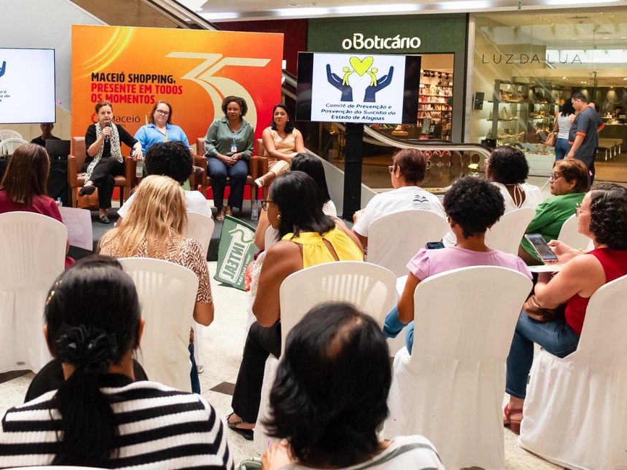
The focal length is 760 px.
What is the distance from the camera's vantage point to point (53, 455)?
1.40 meters

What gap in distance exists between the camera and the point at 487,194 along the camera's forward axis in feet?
9.35

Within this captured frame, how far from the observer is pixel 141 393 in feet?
4.83

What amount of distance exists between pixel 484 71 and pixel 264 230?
1317 cm

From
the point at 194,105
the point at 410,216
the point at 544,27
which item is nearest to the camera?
the point at 410,216

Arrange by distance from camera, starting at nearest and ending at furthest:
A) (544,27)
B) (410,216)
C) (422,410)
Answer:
(422,410), (410,216), (544,27)

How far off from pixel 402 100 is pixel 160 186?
16.7 feet

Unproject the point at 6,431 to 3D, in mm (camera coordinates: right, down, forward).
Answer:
(-574, 367, 1413)

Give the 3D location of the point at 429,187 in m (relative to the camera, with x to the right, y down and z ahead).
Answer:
(1.46, -0.60, 9.55)

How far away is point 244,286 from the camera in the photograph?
12.3 ft

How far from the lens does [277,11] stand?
55.0 ft

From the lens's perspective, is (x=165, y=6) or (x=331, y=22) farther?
(x=331, y=22)

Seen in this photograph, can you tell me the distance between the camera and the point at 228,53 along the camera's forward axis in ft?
28.5

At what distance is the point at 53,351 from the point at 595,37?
50.9ft

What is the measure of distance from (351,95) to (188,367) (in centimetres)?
513

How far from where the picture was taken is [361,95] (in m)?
7.71

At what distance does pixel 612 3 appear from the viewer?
13513 mm

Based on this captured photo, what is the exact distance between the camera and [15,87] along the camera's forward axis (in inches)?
275

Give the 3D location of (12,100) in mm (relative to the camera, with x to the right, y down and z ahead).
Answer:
(-2778, -1246, 6982)

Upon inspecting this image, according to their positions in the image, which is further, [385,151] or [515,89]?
[515,89]

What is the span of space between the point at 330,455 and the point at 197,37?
7.85 m

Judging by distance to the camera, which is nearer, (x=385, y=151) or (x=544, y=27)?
(x=385, y=151)

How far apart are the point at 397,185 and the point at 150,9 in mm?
5997
